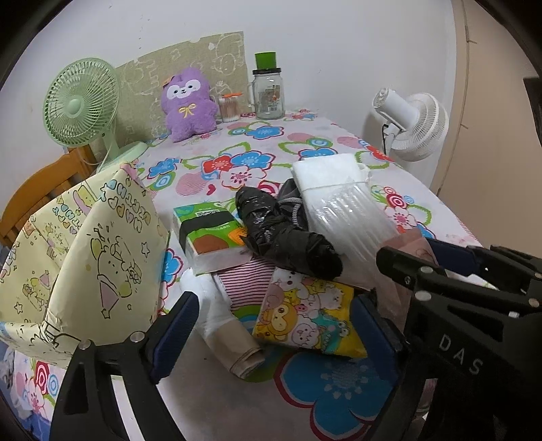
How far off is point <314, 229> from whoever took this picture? approx. 16.0 centimetres
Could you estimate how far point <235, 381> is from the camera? approx. 11.1 centimetres
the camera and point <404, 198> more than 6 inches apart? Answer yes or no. yes
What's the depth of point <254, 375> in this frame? approx. 11.4 centimetres
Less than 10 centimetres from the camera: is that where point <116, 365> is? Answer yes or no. yes
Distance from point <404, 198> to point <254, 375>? approx. 24.8 centimetres
